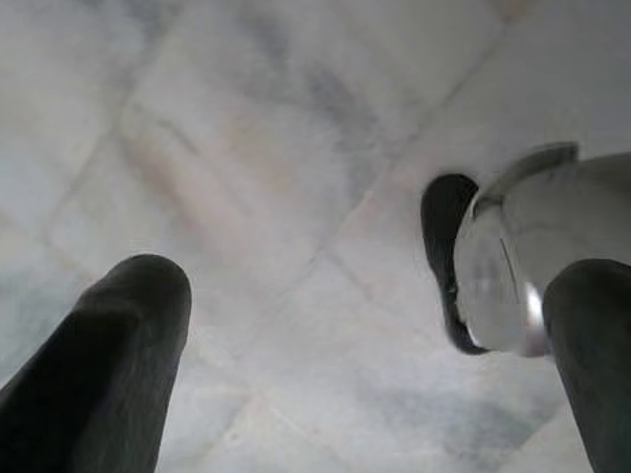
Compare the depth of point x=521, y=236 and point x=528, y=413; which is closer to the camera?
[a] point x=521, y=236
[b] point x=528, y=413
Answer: a
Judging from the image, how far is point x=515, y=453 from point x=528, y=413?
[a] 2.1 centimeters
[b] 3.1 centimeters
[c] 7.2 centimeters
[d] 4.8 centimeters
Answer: d
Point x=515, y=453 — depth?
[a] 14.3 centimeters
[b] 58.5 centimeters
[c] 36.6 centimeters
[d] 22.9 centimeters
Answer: b
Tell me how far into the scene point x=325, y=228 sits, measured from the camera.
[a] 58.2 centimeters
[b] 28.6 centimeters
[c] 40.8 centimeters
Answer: a
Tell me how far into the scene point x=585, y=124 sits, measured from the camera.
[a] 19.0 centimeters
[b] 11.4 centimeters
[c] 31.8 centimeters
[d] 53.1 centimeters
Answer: d
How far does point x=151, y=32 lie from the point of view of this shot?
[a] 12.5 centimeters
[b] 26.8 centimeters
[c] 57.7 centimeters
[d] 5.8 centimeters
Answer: c
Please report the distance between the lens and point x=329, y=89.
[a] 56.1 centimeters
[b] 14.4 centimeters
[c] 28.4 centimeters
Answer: a
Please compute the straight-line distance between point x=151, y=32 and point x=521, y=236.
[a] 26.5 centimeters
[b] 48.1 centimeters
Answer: b
